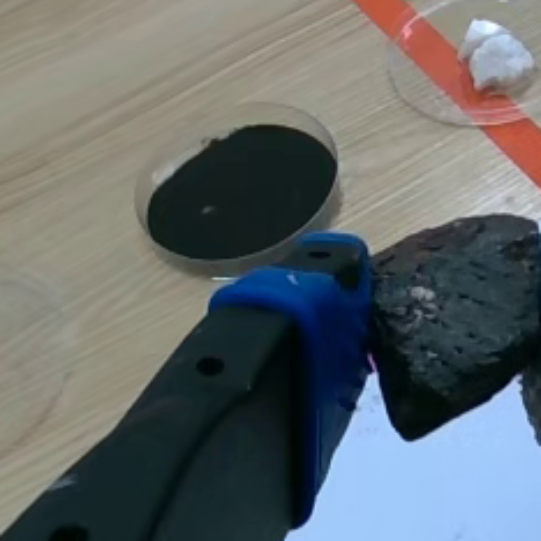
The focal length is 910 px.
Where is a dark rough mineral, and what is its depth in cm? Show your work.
Location: (458, 324)
Opposite edges: (373, 327), (539, 327)
Apparent size = 539 - 373 = 166 px
Real size: about 2.6 cm
Depth = focal length * real size / apparent size = 910 * 2.6 / 166 = 14.3 cm
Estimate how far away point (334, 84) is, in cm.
41.9
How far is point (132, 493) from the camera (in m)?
0.08
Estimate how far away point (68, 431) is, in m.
0.33
